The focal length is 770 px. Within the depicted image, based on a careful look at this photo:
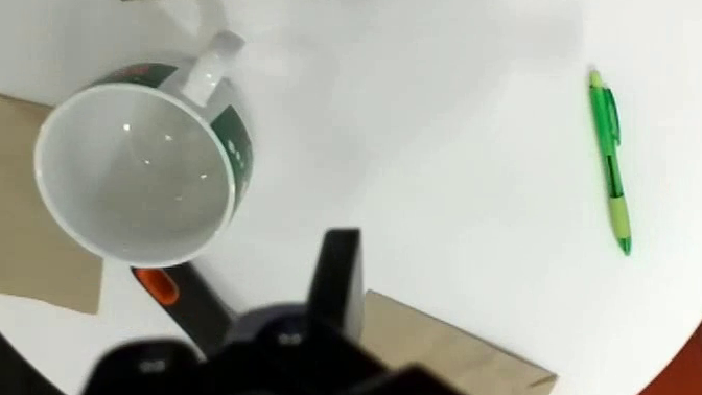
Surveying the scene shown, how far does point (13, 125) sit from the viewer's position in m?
0.561

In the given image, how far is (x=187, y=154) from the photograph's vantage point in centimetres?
53.1

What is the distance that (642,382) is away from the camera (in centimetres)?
59.8

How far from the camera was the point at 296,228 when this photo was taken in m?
0.567

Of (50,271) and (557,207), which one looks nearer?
(557,207)

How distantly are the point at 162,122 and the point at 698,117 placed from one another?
0.359m

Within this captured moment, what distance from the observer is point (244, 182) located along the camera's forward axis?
478 mm

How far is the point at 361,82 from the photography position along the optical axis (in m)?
0.511

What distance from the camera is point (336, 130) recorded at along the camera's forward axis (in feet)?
1.735

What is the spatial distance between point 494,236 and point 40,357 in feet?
1.264

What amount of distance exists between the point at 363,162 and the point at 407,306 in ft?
0.402

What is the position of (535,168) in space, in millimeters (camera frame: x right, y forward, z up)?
(129, 525, 20)

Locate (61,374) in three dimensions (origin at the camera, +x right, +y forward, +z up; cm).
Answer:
(-23.7, 66.3, -14.5)

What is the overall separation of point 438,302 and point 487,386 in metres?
0.088

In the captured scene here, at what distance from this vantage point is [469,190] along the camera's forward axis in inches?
21.20

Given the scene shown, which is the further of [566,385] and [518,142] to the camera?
[566,385]

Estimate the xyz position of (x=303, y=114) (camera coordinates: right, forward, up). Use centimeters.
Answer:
(-3.2, 52.7, 5.7)

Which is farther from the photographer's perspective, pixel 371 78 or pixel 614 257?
pixel 614 257

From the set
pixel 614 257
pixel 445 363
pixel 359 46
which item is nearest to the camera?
pixel 359 46

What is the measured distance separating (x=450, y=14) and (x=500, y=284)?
20.8 cm

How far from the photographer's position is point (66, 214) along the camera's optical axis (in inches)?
19.19

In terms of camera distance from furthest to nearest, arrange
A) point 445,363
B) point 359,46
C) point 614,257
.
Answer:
point 445,363 → point 614,257 → point 359,46

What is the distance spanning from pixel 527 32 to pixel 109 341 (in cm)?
40.7
